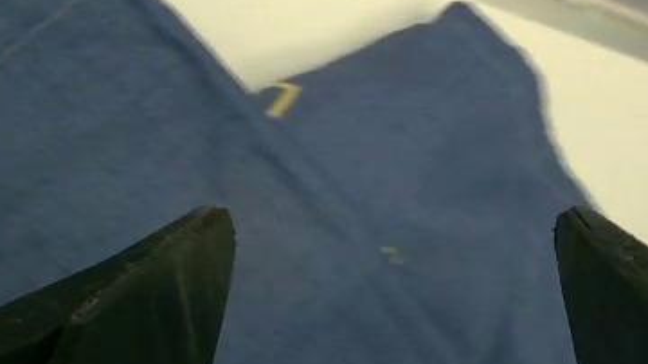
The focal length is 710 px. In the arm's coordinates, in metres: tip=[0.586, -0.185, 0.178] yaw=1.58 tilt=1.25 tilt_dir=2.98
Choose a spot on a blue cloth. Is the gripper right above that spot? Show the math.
Blue cloth: at (51, 121)
Spot straight below the gripper: (239, 289)
Error right in the image ≈ -0.074 m
Error up in the image ≈ 0.054 m
Image right, in the arm's axes = (cos(yaw), sin(yaw)) = (cos(1.58), sin(1.58)) = (-0.009, 1.000)
Image up, in the arm's axes = (-sin(yaw), cos(yaw)) = (-1.000, -0.009)
Move = error right × image right + error up × image up = -0.074 × (-0.009, 1.000) + 0.054 × (-1.000, -0.009) = (-0.053, -0.074) m
Target = tip + move = (0.586, -0.185) + (-0.053, -0.074) = (0.533, -0.259) m
Length of the move = √((-0.053)² + (-0.074)²) = 0.091 m
Lined up (within 0.02 m)? 0.091 ≥ 0.02, so no
